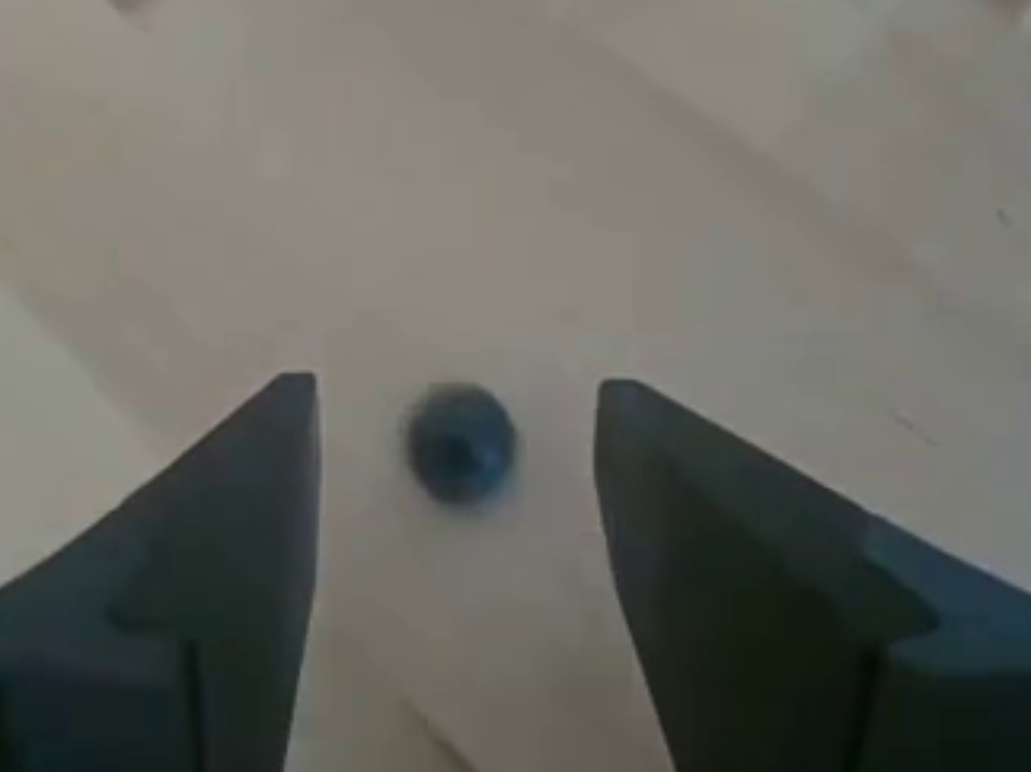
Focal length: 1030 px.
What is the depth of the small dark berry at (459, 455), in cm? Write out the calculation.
Actual size ≈ 1.8 cm
Endpoints: (459, 384), (459, 505)
Apparent size = 505 − 384 = 121 px
Depth = focal length × actual size / apparent size = 1030 × 1.8 / 121 = 15.3 cm
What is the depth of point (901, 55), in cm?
17.6
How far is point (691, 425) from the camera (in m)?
0.086
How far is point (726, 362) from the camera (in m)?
0.155
